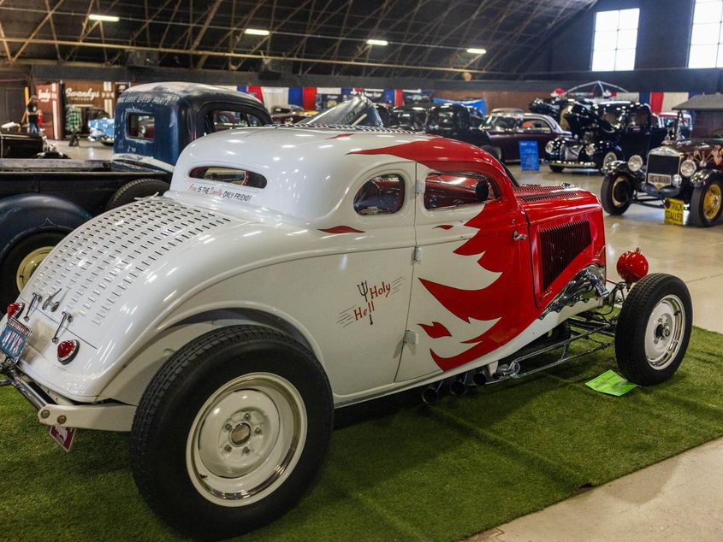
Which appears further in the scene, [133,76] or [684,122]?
[133,76]

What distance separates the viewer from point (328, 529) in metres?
2.85

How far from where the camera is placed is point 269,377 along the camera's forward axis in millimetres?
2695

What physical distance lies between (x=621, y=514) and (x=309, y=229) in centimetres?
183

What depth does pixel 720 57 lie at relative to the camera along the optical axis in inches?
1260

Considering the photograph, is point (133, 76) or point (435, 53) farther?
point (435, 53)

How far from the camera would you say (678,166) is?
36.3ft

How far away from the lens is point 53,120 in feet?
88.7

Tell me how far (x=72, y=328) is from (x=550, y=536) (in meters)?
2.13

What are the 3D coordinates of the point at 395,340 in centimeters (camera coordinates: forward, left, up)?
(338, -16, -33)

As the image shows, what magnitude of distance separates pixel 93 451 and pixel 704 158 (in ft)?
35.1

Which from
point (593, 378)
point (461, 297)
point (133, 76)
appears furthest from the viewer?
point (133, 76)

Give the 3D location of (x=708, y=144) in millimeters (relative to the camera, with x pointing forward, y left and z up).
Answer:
(11597, -5631, 2065)

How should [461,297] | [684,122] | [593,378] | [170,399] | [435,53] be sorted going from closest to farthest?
1. [170,399]
2. [461,297]
3. [593,378]
4. [684,122]
5. [435,53]

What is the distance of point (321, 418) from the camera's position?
9.45 ft

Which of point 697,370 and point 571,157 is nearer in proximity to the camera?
point 697,370

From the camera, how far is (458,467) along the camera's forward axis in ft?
11.1

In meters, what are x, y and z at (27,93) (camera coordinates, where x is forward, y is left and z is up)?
(27.91, 13.39, 7.12)

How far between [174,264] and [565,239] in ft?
8.51

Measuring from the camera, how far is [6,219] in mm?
5097

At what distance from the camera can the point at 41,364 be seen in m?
2.88

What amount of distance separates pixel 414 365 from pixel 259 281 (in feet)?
3.40

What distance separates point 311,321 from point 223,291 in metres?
0.43
